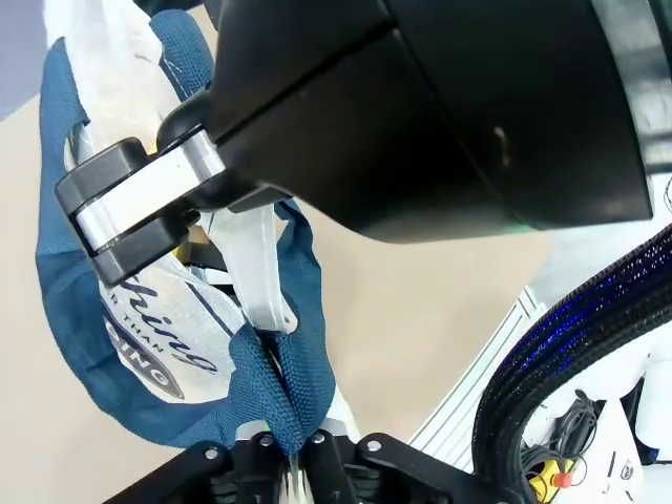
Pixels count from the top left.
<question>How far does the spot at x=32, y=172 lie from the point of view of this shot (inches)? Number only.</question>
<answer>11.9</answer>
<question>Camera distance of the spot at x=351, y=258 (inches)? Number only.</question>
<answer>15.6</answer>
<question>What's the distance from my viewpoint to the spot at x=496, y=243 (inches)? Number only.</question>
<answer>17.6</answer>
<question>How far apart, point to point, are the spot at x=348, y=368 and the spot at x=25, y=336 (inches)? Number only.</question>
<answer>14.1</answer>
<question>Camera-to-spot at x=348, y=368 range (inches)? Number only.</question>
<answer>15.6</answer>
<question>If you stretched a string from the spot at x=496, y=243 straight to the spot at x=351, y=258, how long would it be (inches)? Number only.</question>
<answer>7.5</answer>
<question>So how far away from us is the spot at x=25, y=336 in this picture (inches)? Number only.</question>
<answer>11.9</answer>
